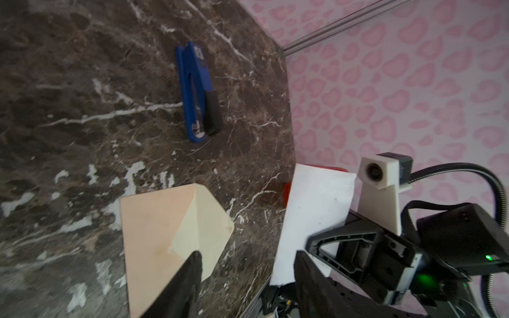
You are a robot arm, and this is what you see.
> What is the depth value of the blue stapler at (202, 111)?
0.288 m
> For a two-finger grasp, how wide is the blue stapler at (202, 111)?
0.057 m
